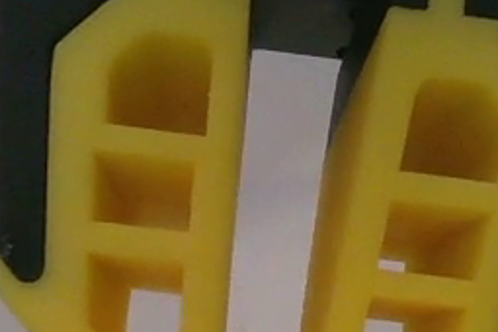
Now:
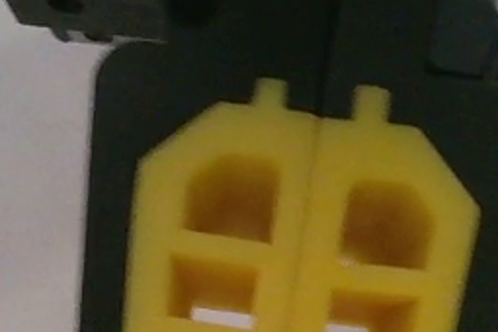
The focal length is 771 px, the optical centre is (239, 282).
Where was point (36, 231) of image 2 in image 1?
hidden
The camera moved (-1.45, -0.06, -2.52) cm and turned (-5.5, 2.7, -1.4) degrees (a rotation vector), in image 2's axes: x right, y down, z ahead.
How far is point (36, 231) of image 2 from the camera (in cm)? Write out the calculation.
In image 1: hidden, so can't triangulate
Depth ~ 36.1 cm
